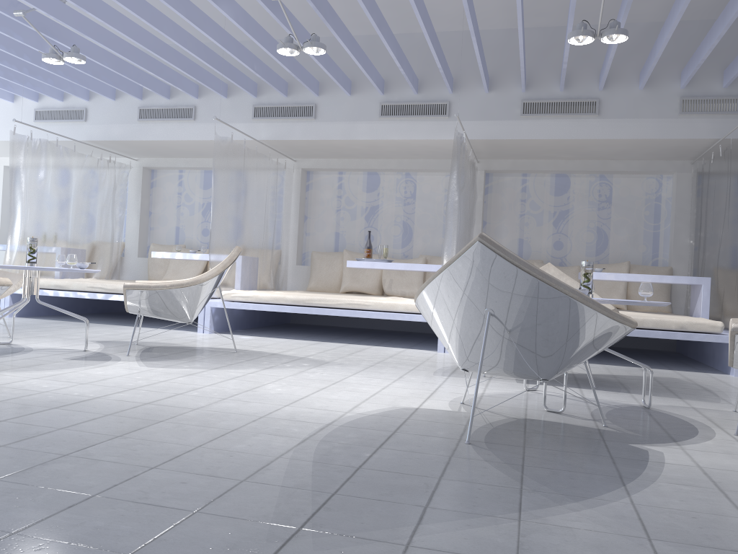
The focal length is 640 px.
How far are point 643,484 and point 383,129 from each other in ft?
16.7

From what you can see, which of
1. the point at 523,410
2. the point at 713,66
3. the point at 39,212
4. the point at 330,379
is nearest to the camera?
the point at 523,410

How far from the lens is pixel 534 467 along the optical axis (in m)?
2.02

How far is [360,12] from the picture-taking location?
6018 mm

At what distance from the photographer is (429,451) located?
7.05ft

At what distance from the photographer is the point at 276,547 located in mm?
1321

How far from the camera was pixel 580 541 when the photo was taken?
1.44 m

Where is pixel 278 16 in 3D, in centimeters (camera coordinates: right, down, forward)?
(-67, -192, 473)

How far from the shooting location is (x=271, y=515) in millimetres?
1495

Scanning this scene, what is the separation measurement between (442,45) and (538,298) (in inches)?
185

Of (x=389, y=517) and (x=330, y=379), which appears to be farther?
(x=330, y=379)

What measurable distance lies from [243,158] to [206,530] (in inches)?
213

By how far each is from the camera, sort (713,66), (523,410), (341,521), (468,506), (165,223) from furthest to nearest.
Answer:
(165,223)
(713,66)
(523,410)
(468,506)
(341,521)

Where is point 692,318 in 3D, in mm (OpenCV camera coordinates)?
(2559, 328, 5060)

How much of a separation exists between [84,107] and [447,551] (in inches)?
292

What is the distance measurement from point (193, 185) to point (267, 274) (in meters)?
2.05

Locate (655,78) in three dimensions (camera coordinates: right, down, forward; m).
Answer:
(2.63, -1.81, 5.86)

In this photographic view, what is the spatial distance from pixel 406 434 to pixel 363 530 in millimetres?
941

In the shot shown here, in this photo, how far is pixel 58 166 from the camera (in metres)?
7.01

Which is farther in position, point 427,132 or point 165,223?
point 165,223

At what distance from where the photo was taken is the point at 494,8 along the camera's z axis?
5769mm

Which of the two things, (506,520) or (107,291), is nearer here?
(506,520)

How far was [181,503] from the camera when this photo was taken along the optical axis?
5.05 ft
